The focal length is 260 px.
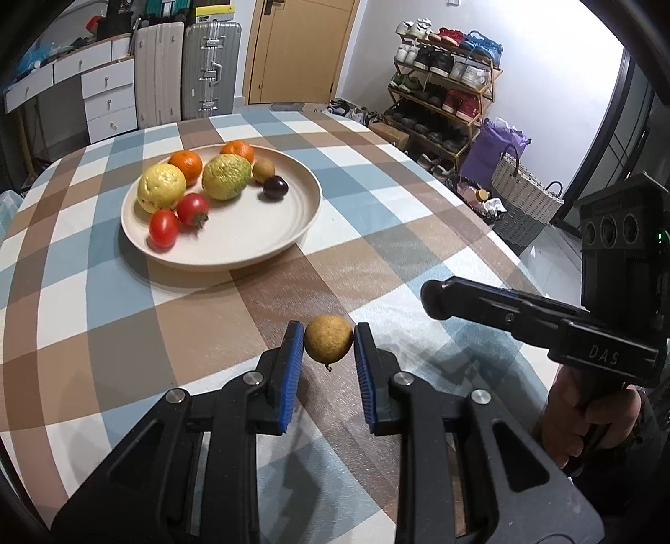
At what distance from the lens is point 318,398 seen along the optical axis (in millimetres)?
144

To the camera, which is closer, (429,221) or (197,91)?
(429,221)

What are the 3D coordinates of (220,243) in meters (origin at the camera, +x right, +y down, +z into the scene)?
(-0.091, -0.016, 0.205)

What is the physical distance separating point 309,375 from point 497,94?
1.834 metres

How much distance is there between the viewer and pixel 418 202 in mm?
329

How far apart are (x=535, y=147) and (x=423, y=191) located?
143.6 centimetres

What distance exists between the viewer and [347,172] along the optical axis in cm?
34.1

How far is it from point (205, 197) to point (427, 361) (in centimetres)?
25.5

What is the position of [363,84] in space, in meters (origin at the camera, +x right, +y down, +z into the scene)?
(0.332, -1.663, 1.986)

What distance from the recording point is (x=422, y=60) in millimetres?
1120

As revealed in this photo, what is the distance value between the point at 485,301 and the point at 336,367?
101mm

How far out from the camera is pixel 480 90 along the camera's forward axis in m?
1.011

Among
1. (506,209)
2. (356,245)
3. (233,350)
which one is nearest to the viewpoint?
(233,350)

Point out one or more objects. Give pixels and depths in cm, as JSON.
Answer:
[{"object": "small tan fruit", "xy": [328, 344], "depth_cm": 11.7}]

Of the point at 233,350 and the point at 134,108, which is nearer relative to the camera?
the point at 233,350

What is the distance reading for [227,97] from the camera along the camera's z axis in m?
1.318

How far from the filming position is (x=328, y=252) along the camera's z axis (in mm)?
229

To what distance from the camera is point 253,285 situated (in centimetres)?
19.0
